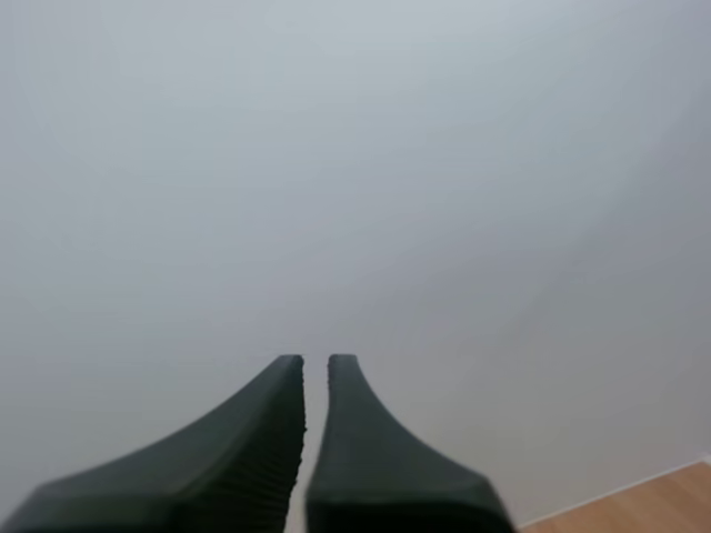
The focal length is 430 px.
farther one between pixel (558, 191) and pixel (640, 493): pixel (640, 493)
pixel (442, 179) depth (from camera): 16.8 inches
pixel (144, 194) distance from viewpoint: 15.2 inches
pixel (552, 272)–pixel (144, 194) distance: 16.4 inches
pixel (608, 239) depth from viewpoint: 18.5 inches
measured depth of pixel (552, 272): 18.4 inches
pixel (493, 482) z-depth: 20.1 inches
